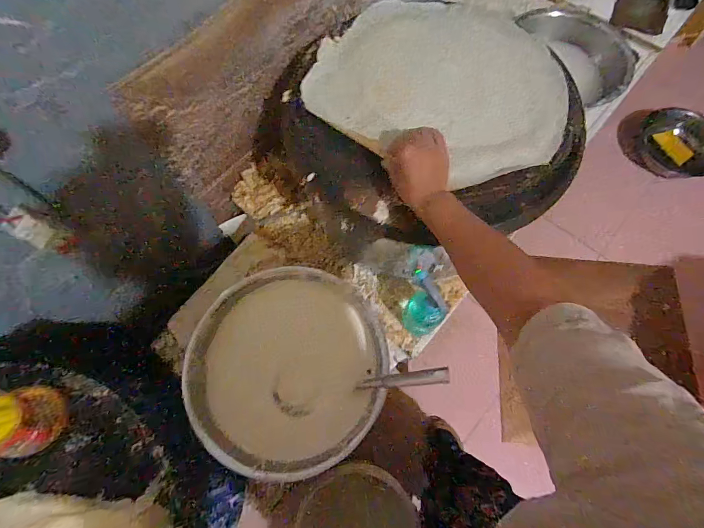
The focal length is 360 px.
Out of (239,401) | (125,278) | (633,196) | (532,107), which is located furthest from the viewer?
(633,196)

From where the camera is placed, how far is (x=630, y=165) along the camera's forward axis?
155.6 cm

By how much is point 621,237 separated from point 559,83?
1.33m

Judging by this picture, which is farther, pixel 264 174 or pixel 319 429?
pixel 264 174

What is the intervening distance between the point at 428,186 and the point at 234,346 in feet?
1.66

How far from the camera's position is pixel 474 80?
0.69m

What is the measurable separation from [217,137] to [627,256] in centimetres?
175.6

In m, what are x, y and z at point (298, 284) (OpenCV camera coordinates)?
(-0.118, 0.046, 0.790)

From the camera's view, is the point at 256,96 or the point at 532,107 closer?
the point at 532,107

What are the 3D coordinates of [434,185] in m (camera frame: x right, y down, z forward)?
(0.119, -0.114, 0.523)

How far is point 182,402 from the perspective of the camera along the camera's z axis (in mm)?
676

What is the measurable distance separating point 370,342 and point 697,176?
145.2 centimetres

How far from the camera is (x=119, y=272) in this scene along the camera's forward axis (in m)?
0.79

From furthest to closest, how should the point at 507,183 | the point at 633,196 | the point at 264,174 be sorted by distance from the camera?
1. the point at 633,196
2. the point at 264,174
3. the point at 507,183

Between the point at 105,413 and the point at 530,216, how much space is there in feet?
2.52

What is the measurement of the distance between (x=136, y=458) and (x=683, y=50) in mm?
2493

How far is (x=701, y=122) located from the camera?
138.2 cm

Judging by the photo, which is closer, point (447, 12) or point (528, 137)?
point (528, 137)

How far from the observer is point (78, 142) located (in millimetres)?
590

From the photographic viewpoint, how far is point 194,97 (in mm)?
699

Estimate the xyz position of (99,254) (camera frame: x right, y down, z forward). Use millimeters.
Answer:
(-513, -19, 731)

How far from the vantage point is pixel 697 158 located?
1352 mm

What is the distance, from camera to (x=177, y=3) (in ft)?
1.87
